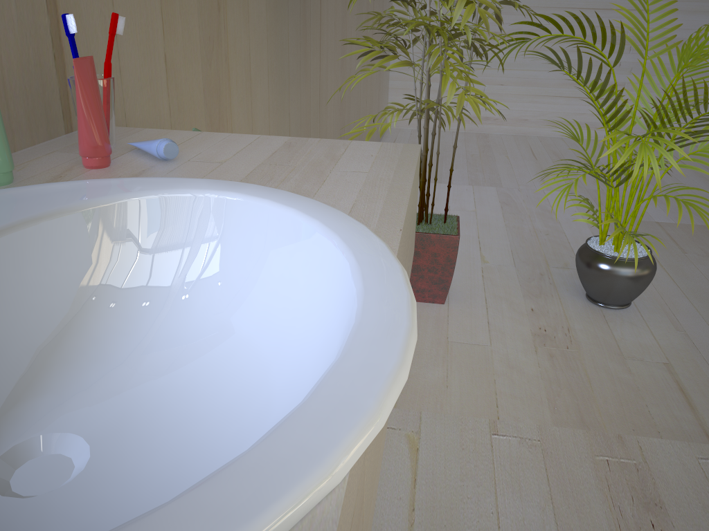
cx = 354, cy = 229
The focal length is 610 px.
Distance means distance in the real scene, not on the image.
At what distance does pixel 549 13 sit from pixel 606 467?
510cm

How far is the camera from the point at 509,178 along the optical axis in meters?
4.57

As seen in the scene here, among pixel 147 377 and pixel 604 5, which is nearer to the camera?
pixel 147 377

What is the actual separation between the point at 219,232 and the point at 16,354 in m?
0.22

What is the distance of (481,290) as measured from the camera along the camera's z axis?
2208 mm

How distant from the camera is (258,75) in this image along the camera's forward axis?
6.07 ft

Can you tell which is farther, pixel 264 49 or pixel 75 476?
pixel 264 49

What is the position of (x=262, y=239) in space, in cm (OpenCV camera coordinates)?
(-9, 1, 62)

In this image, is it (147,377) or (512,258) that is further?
(512,258)

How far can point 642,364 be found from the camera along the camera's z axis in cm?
178

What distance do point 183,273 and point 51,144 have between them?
1.22 feet

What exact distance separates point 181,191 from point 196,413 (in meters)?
0.24

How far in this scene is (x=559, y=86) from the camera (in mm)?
5851

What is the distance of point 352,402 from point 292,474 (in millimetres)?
58

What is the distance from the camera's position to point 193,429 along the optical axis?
503 millimetres

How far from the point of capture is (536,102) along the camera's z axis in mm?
5934

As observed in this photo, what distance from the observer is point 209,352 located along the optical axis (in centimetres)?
59

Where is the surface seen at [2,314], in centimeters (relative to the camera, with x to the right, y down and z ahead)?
(-31, 7, 53)

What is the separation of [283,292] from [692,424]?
54.8 inches

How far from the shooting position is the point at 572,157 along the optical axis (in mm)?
5231

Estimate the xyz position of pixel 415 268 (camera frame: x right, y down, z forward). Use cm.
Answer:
(20, 13, 205)

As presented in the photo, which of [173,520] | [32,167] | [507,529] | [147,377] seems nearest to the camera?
[173,520]

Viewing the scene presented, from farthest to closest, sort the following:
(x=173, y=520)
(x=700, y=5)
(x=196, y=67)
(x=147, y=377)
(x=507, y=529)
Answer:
(x=700, y=5)
(x=196, y=67)
(x=507, y=529)
(x=147, y=377)
(x=173, y=520)
